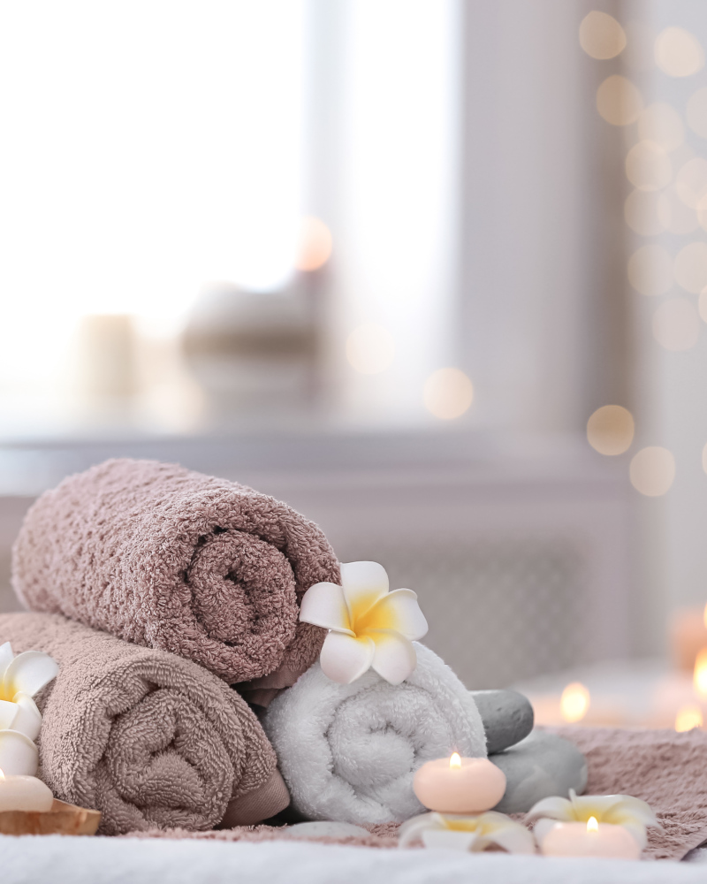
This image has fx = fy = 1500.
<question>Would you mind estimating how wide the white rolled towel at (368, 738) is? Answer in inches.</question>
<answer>3.8</answer>
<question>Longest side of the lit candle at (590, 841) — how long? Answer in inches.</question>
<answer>1.6</answer>
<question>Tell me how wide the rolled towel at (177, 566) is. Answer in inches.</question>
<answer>3.3</answer>
